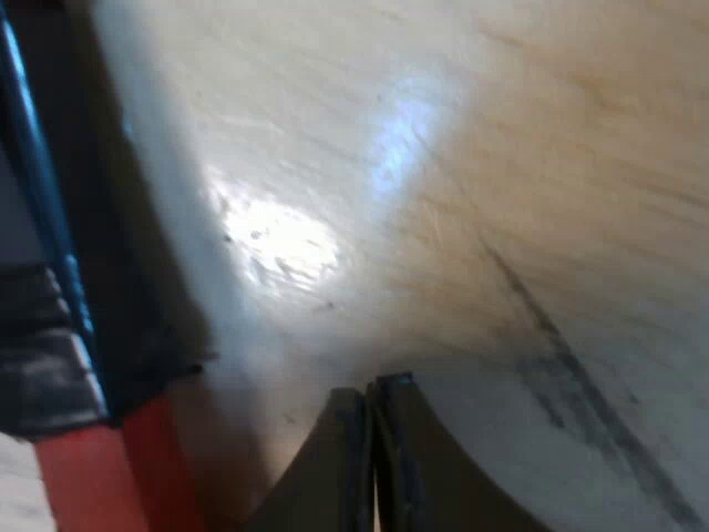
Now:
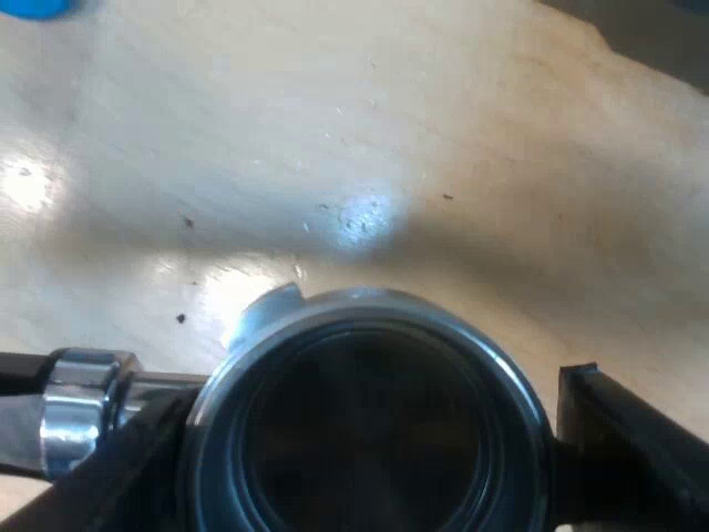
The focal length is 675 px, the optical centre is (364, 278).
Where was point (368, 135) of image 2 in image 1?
out of view
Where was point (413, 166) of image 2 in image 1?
out of view
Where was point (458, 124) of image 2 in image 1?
out of view
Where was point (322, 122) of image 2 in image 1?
out of view
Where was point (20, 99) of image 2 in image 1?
out of view
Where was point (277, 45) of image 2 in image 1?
out of view
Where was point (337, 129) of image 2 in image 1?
out of view
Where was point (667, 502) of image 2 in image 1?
on the gripper
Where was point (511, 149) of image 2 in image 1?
out of view
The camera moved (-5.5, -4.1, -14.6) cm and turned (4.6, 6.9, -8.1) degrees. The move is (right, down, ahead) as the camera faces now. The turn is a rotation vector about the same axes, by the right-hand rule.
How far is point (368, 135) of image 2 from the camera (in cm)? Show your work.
In image 1: out of view, so can't triangulate
Depth by eye ≈ 25.3 cm
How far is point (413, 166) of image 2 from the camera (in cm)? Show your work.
In image 1: out of view, so can't triangulate
Depth by eye ≈ 25.3 cm
